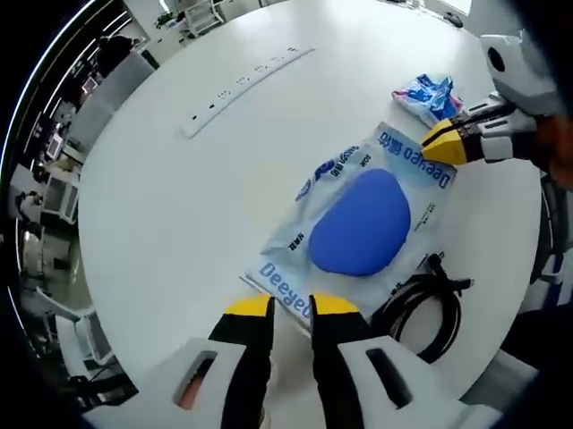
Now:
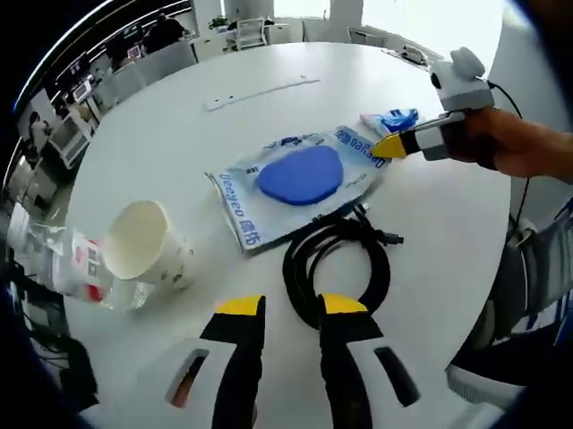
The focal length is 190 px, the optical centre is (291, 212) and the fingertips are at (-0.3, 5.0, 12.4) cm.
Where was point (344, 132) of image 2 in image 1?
[389, 137]
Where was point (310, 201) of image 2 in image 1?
[381, 266]
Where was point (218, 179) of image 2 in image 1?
[260, 279]
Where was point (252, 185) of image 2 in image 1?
[303, 261]
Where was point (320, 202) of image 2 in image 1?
[392, 262]
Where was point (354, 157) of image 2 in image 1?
[412, 175]
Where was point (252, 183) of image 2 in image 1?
[302, 259]
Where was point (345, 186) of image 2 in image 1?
[413, 229]
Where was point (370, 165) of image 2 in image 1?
[433, 185]
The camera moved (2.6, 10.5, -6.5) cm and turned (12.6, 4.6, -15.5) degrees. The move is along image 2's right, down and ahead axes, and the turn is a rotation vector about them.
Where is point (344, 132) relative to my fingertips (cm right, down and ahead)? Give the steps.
Match in image 1: (389, 137)
Lens distortion: large, but it has little effect on this depth
Without the rotation = (389, 137) rotated by (-12.6, -4.6, 15.5) degrees = (376, 208)
Disparity in y = 208 - 132 = 76 px
Pixels from centre = 208 - 212 = -4 px
Depth = (focal length * move down - pixels from centre * move ahead) / disparity = (190 * 10.5 - (-4) * (-6.5)) / 76 = (1995 - 26) / 76 = 1969 / 76 = 25.9 cm
Right of the camera ≈ 7.9 cm
Down from the camera ≈ -12.1 cm
Offset = (right, down, depth) - fingertips = (7.9, -12.1, 25.9) - (-0.3, 5.0, 12.4) = (8.2, -17.1, 13.5) cm
Between the fingers? no
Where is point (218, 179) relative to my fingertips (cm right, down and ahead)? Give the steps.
Match in image 1: (260, 279)
Lens distortion: small
Without the rotation = (260, 279) rotated by (-12.6, -4.6, 15.5) degrees = (215, 317)
Disparity in y = 317 - 179 = 138 px
Pixels from centre = 317 - 212 = 105 px
Depth = (focal length * move down - pixels from centre * move ahead) / disparity = (190 * 10.5 - 105 * (-6.5)) / 138 = (1995 - (-682.5)) / 138 = 2677.5 / 138 = 19.4 cm
Right of the camera ≈ -8.1 cm
Down from the camera ≈ -3.7 cm
Offset = (right, down, depth) - fingertips = (-8.1, -3.7, 19.4) - (-0.3, 5.0, 12.4) = (-7.8, -8.7, 7.0) cm
Between the fingers? no
